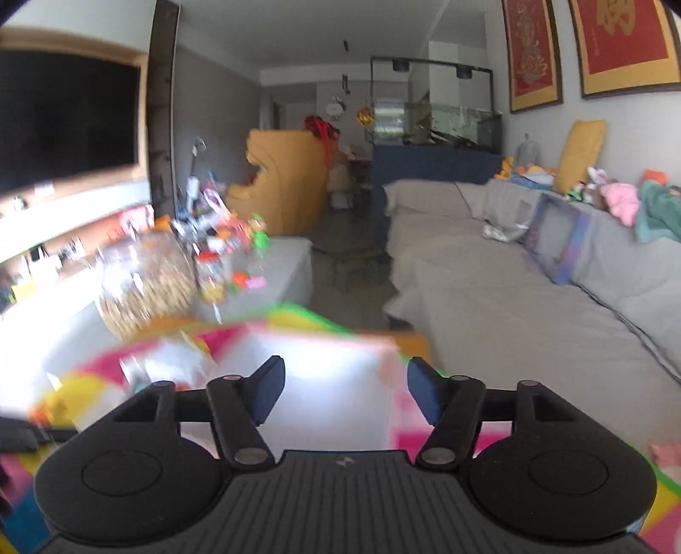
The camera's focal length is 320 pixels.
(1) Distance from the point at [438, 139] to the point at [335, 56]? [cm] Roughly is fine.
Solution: Roughly 341 centimetres in a straight line.
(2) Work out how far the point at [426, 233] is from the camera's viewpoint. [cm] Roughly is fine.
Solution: The depth is 147 centimetres.
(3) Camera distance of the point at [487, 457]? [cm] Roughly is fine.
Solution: 5 centimetres, roughly.
